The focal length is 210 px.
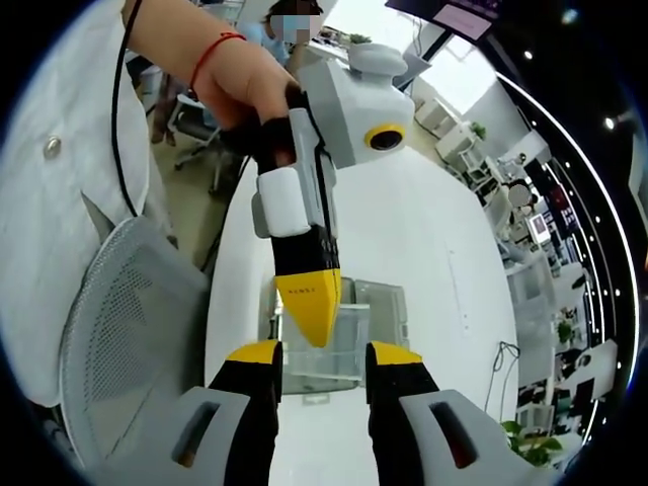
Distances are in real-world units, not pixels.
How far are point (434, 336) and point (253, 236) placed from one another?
1.366ft

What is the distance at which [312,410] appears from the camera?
237 mm

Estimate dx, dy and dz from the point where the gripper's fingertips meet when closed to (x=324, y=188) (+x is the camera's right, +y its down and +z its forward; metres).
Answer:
(-0.004, -0.103, 0.023)

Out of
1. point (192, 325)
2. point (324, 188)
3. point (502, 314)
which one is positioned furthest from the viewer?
point (502, 314)

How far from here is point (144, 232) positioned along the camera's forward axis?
0.13m

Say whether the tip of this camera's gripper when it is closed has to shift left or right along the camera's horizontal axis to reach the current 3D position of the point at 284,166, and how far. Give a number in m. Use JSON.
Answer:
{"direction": "left", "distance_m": 0.024}

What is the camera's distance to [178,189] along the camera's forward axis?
38.65 inches

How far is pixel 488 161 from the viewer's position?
97.25 inches

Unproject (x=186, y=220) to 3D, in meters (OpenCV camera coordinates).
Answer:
(-0.725, -0.143, 0.953)

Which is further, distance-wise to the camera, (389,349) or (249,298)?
(249,298)

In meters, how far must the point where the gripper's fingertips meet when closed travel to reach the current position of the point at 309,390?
0.15

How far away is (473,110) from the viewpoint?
3565mm

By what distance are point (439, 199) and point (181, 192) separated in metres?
1.27

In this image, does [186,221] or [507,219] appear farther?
[507,219]

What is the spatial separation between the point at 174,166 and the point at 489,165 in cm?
384.5

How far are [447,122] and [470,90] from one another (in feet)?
4.62

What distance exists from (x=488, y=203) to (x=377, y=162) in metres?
1.88

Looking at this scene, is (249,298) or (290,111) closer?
(290,111)

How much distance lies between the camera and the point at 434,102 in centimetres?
330.9

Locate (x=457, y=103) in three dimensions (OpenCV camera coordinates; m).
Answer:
(3.198, -3.477, 3.561)

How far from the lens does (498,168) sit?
2759 millimetres

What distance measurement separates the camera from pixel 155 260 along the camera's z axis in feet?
0.50

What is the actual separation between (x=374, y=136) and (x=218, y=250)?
10.18 inches

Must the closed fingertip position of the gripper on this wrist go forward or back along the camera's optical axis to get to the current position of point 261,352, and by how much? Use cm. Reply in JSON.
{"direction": "back", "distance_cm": 3.7}

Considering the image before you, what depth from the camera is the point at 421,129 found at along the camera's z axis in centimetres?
367.8

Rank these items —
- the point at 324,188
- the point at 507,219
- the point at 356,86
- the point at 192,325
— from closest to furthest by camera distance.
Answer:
the point at 356,86
the point at 324,188
the point at 192,325
the point at 507,219

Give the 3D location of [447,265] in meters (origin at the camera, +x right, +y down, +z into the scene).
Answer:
(0.338, 0.051, 0.524)
